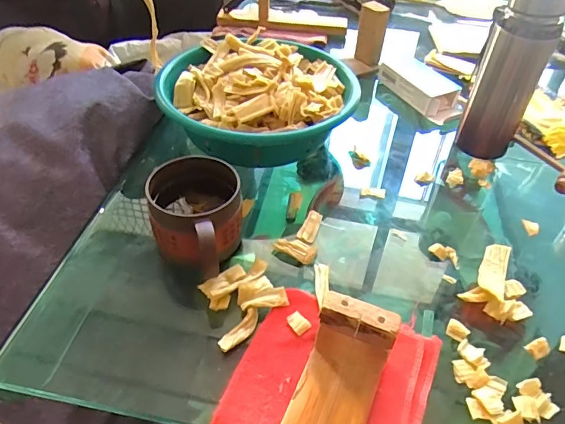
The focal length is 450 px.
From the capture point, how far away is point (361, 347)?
1.170 ft

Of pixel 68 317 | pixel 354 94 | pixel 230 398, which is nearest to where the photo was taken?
pixel 230 398

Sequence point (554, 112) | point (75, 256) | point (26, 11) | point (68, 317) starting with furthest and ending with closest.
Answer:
point (26, 11), point (554, 112), point (75, 256), point (68, 317)

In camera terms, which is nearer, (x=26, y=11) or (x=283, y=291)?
(x=283, y=291)

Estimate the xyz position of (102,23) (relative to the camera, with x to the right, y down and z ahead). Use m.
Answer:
(-0.417, -0.437, 1.049)

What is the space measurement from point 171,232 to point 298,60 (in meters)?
0.352

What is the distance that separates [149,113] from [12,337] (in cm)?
35.6

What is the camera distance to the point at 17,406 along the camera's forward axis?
0.613 metres

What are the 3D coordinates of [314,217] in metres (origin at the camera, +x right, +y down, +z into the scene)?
(0.038, 0.007, 0.532)

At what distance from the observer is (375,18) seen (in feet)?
2.525

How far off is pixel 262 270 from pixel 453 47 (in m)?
0.679

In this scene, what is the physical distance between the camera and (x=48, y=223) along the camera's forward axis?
0.562 meters

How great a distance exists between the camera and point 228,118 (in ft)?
1.766

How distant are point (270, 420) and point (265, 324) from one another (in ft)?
0.287

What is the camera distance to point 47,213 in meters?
0.562

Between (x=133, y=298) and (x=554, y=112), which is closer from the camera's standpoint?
(x=133, y=298)

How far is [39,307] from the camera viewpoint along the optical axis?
1.443 ft

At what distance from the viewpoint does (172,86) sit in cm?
61.2

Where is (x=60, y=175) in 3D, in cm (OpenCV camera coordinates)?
(-28.2, -4.7, 57.5)

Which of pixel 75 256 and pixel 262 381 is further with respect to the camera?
pixel 75 256

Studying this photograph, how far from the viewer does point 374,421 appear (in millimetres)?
370

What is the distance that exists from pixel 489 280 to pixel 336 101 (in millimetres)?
292

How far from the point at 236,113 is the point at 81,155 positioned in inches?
8.43
